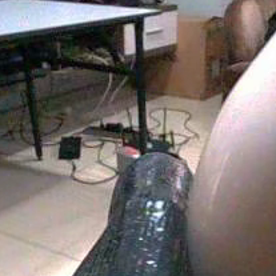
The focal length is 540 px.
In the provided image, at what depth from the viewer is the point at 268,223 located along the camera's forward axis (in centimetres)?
6.1

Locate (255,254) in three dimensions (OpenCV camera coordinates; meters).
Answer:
(0.014, 0.014, 0.063)

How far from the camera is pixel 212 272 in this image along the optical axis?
0.221 feet

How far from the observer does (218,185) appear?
65mm

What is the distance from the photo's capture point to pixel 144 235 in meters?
0.068

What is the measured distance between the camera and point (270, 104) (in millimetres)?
61

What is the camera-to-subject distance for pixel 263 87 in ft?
0.204

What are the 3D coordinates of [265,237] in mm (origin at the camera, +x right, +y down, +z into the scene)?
(15, 12, 62)

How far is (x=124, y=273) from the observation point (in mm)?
61

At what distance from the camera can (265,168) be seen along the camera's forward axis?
0.197 ft

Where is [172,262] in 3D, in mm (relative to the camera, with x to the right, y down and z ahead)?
(4, 15, 65)

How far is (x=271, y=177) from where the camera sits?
0.060m
